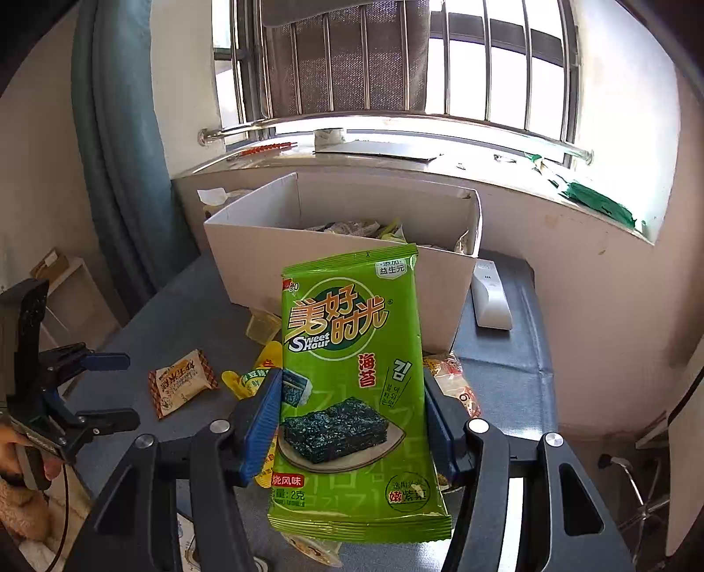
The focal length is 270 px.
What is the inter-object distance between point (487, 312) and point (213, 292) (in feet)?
1.216

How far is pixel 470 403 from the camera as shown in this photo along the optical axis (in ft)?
0.671

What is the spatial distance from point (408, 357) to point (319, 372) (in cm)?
3.7

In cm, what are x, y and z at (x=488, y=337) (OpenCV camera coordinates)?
(16.3, 3.8, 27.9)

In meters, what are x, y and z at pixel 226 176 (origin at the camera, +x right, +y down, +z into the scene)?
(-0.275, -0.294, 0.529)

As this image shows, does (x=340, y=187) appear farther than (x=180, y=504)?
Yes

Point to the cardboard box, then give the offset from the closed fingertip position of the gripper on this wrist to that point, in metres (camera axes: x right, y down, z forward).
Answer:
(343, 246), offset (-0.003, -0.085, 0.092)

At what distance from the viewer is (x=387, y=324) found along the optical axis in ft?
0.372

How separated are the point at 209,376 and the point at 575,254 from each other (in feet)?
1.944

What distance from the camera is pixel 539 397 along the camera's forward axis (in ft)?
0.697

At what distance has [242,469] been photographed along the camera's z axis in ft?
0.208

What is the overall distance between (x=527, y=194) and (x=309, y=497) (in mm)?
477

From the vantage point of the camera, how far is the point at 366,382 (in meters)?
0.104

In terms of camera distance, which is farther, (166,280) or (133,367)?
(166,280)

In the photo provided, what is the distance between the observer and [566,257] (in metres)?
0.369

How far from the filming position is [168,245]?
2.026 ft

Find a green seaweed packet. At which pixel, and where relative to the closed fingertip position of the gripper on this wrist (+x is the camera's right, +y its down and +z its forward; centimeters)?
(352, 387), offset (0.1, -0.4, -2.5)

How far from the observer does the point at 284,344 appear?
0.121 m

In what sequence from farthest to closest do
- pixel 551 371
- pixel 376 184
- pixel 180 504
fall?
pixel 376 184 → pixel 551 371 → pixel 180 504
